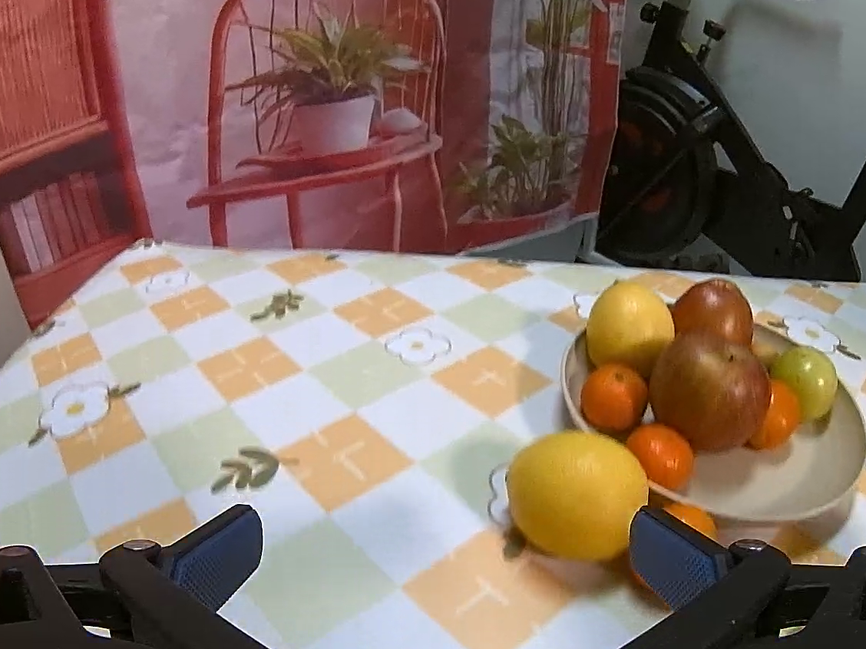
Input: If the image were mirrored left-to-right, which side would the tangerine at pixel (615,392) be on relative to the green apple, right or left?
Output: Right.
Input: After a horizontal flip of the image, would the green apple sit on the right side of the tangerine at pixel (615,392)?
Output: No.
